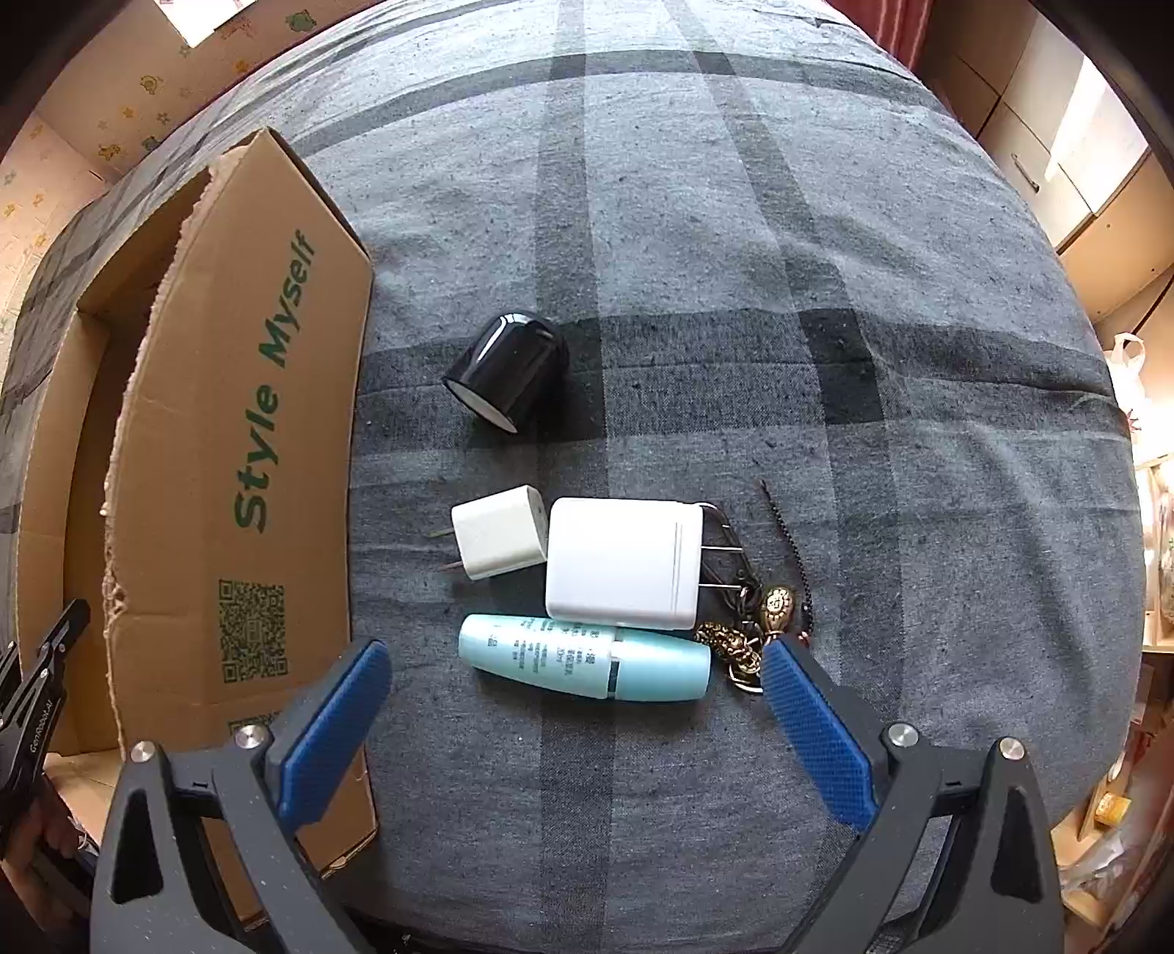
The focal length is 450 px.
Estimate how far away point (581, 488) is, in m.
0.169
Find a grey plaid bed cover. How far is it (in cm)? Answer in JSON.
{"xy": [808, 294], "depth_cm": 16.7}
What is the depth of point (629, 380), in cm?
17.3
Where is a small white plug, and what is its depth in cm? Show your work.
Location: (500, 533)
Opposite edges: (492, 496), (513, 570)
Size in the image = √((513 - 492)² + (570 - 496)²) = 77 px
True size ≈ 2.7 cm
Distance = focal length × true size / size in the image = 450 × 2.7 / 77 = 15.8 cm
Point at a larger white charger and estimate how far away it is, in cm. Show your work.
Location: (624, 562)
Opposite edges: (547, 559), (700, 567)
Size in the image = √((700 - 547)² + (567 - 559)²) = 153 px
True size ≈ 4.9 cm
Distance = focal length × true size / size in the image = 450 × 4.9 / 153 = 14.4 cm
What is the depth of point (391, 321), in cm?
19.7
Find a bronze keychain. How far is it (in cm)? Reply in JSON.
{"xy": [749, 632], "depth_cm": 15.1}
